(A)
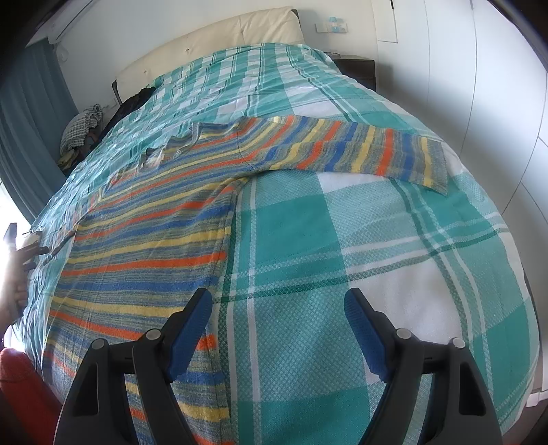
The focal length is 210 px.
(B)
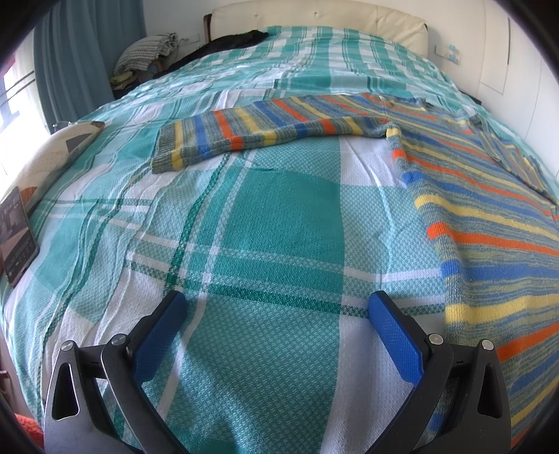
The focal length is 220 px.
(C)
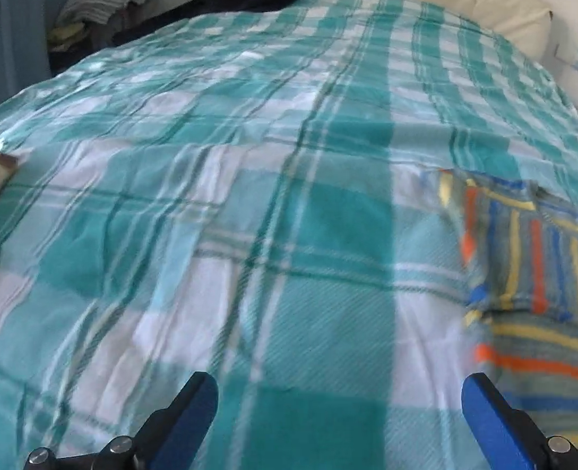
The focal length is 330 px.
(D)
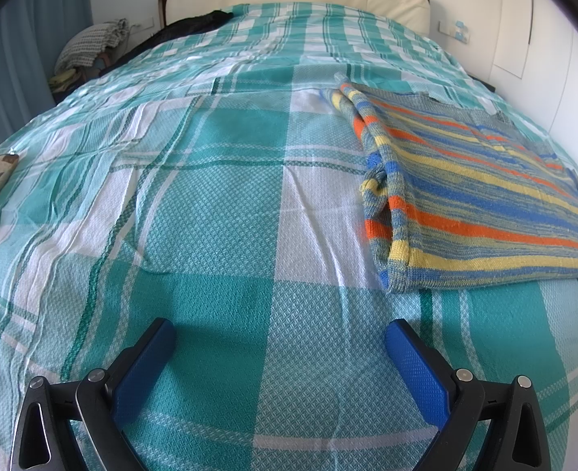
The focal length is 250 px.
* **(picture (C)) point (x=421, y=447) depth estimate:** 125 mm
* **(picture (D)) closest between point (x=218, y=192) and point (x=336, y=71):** Point (x=218, y=192)
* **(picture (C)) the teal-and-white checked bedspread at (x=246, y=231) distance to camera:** 220 mm
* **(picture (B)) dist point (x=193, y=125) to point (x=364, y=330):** 243 mm
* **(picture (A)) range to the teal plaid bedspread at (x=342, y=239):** 168 mm
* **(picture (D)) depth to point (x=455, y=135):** 199 mm
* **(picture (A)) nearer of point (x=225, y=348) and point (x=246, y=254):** Point (x=225, y=348)
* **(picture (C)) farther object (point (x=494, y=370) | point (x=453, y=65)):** Point (x=453, y=65)
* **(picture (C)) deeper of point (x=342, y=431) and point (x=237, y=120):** Point (x=237, y=120)
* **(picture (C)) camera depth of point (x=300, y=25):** 1022 mm
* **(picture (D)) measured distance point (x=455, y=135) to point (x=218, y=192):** 234 mm
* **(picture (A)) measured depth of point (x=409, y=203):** 173 mm
